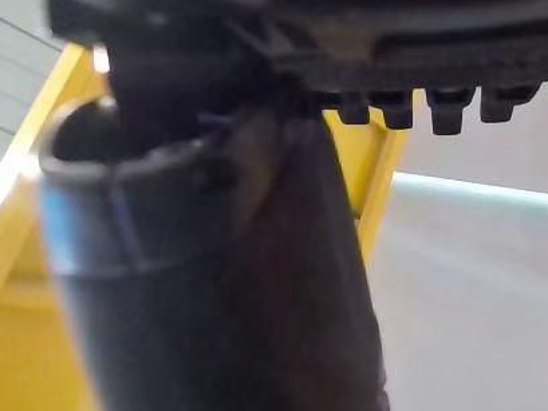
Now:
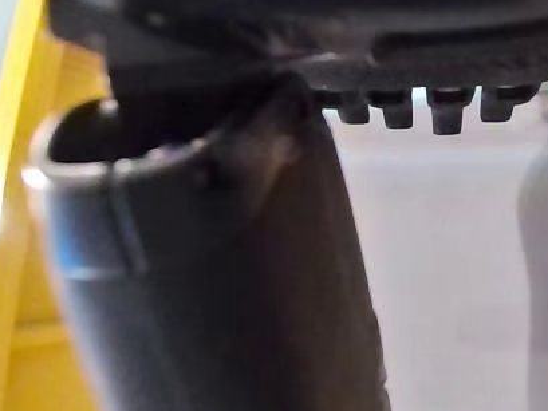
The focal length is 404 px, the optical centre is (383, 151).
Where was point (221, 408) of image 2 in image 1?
on the gripper
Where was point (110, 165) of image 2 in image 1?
on the gripper
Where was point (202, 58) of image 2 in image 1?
on the gripper
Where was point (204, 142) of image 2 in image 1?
on the gripper
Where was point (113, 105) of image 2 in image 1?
on the gripper
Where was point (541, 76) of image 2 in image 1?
on the gripper
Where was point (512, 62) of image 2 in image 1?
on the gripper
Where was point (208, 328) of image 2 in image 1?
on the gripper
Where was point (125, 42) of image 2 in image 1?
on the gripper
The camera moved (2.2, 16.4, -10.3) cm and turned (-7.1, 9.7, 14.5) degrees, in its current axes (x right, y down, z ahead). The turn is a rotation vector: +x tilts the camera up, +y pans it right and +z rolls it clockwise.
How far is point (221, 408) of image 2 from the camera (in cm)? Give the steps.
In image 1: it moves with the camera, so can't triangulate
Depth by eye ≈ 4.5 cm
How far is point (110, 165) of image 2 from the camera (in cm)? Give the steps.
In image 1: it moves with the camera, so can't triangulate
Depth by eye ≈ 5.1 cm
